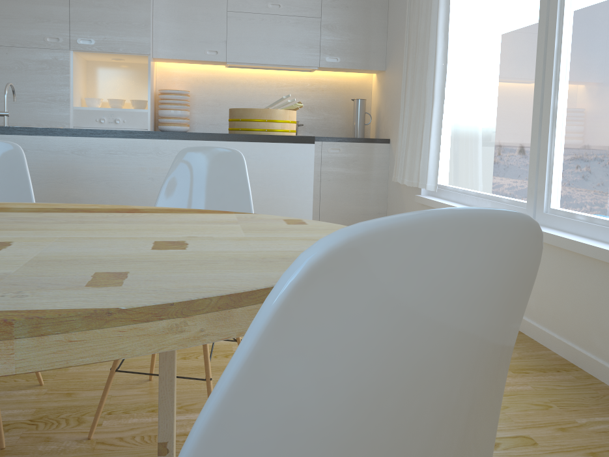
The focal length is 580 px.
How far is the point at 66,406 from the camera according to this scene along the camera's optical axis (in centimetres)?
203

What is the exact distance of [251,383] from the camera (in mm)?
362

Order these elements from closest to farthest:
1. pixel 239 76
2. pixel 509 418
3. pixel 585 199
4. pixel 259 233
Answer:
pixel 259 233
pixel 509 418
pixel 585 199
pixel 239 76

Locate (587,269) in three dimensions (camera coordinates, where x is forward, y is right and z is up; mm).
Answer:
(2454, 1198, -173)

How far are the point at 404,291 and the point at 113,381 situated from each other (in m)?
2.08

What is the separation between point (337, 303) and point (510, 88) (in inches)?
124

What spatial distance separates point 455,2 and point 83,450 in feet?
11.4

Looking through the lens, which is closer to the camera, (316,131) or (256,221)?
(256,221)

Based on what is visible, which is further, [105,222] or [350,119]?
[350,119]

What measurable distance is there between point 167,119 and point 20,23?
51.1 inches

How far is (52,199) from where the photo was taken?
9.19 ft

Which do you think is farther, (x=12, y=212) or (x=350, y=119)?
(x=350, y=119)

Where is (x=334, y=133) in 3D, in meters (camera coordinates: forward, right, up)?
(5.42, 0.28, 0.90)

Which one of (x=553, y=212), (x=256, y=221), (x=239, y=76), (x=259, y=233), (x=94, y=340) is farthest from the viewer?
(x=239, y=76)

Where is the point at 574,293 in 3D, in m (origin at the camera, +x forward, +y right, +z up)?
(2.54, 1.18, -0.28)

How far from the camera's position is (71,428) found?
1886 mm

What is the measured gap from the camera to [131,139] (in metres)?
2.82

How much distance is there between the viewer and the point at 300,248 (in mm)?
1146

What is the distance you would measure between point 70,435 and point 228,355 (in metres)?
0.79

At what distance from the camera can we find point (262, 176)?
9.75 feet

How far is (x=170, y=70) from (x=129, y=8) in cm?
77

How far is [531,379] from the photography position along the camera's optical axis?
7.79 ft

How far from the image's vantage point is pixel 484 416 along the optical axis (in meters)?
0.55
